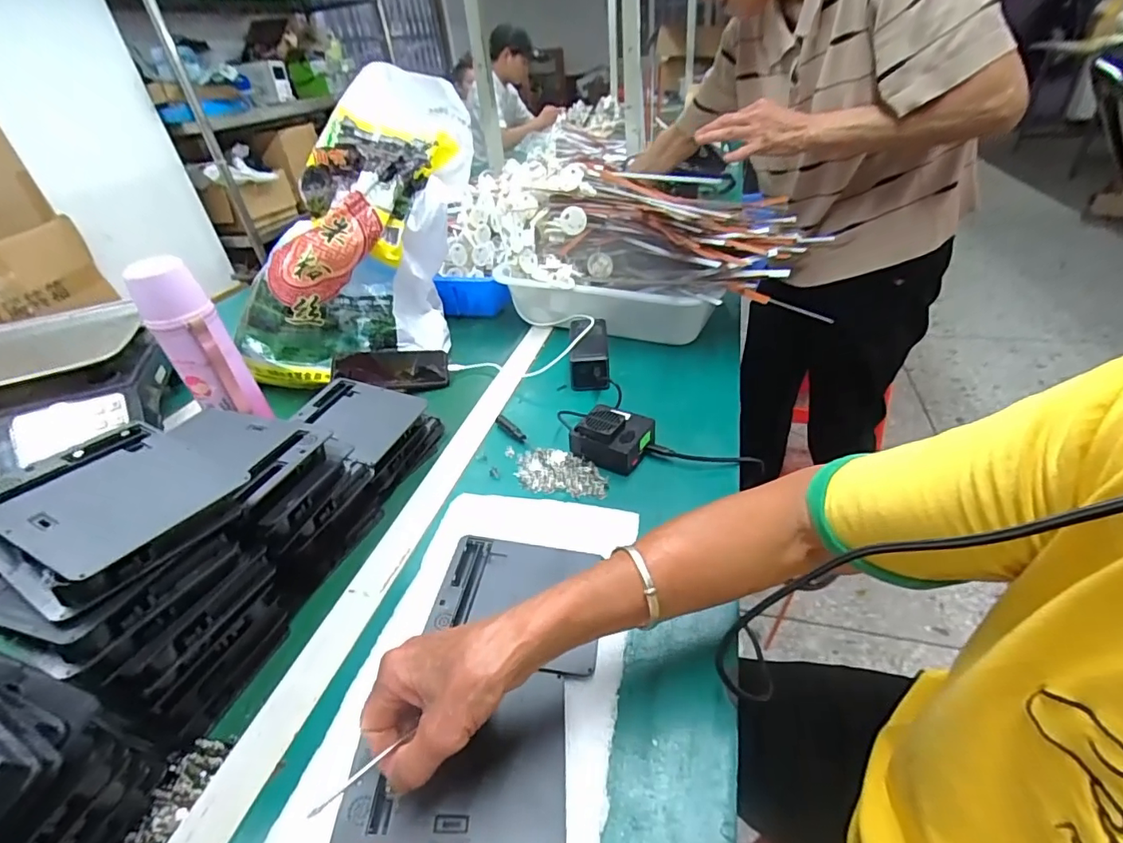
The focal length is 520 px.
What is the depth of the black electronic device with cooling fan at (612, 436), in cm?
59.7
